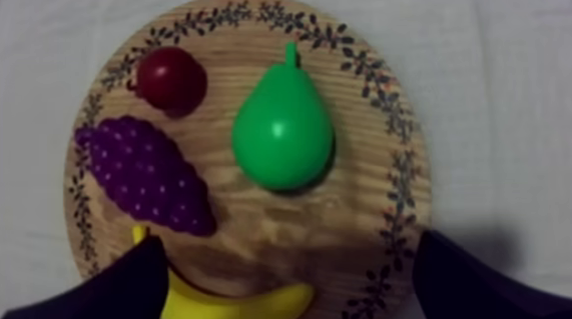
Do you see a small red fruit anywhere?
yes

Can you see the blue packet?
no

